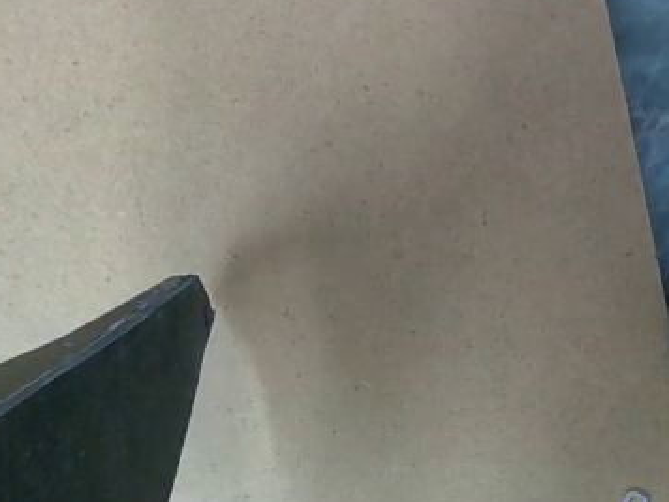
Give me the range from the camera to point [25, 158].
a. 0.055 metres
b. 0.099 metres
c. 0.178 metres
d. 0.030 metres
c
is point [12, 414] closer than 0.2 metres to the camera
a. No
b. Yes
b
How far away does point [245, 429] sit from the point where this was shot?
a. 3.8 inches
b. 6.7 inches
b
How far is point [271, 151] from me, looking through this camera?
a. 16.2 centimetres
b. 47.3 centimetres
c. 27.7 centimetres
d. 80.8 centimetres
a
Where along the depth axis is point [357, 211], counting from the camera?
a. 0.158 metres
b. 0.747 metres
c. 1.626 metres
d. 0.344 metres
a
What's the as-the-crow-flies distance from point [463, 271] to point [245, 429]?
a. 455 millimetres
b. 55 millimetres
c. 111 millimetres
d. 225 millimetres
b
